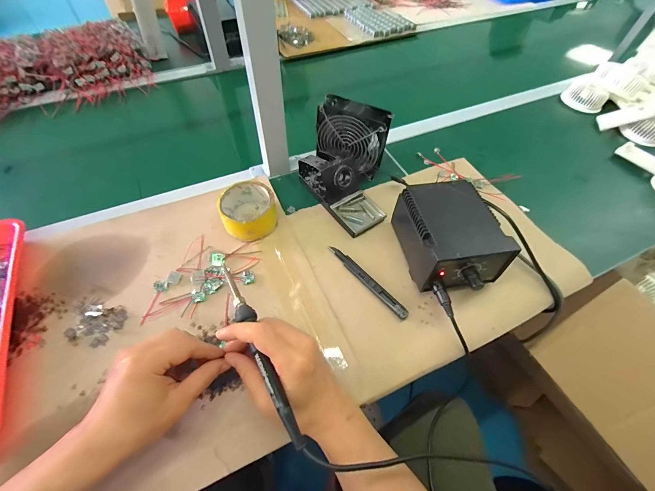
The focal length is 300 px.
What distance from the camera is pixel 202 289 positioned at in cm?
42.1

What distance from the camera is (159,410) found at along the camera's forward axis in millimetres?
268

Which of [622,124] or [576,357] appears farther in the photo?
[622,124]

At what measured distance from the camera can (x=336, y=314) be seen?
41.7 cm

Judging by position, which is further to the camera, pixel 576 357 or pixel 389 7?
pixel 389 7

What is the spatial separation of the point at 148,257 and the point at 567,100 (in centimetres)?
98.9

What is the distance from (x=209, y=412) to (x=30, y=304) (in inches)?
11.50

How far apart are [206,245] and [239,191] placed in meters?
0.103

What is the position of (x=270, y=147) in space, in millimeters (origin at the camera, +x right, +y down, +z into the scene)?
(-97, -166, 507)

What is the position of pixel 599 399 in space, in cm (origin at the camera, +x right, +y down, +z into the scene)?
(49.7, 28.1, 55.8)

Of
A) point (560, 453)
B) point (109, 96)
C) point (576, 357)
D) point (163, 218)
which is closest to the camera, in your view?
point (163, 218)

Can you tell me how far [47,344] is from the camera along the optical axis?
1.234 ft

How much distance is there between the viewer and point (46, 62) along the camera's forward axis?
72.6 cm

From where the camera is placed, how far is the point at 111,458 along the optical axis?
254 mm

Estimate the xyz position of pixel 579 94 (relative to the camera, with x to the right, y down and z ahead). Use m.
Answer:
(0.609, -0.365, 0.732)

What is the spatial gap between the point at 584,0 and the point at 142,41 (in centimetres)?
179.9

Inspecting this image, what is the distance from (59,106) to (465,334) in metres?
0.946

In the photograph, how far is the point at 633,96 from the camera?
2.284 feet

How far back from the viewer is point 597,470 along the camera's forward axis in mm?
728

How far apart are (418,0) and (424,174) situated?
0.985 meters

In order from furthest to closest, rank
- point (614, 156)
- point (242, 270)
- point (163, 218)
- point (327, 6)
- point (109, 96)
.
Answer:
point (327, 6) → point (109, 96) → point (614, 156) → point (163, 218) → point (242, 270)

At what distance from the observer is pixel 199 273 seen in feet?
1.432

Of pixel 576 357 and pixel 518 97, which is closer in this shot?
pixel 576 357
